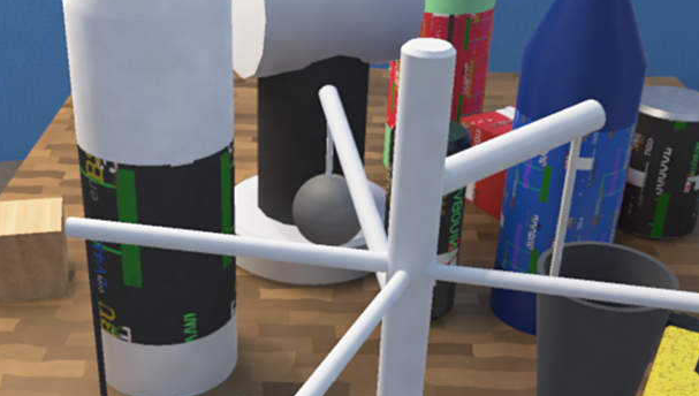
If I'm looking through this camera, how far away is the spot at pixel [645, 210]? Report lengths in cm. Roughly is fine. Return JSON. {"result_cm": 76}
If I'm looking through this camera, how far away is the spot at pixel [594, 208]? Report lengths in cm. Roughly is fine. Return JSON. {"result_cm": 60}
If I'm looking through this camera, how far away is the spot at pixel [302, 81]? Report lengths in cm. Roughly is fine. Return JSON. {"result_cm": 64}
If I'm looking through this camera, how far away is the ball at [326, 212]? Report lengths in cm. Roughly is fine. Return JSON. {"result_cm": 49}
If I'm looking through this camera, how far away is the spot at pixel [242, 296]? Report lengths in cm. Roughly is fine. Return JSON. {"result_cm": 67}
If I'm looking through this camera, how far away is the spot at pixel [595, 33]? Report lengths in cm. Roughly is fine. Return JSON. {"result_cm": 56}
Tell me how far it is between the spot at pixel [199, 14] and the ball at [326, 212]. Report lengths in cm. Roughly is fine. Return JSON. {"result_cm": 12}
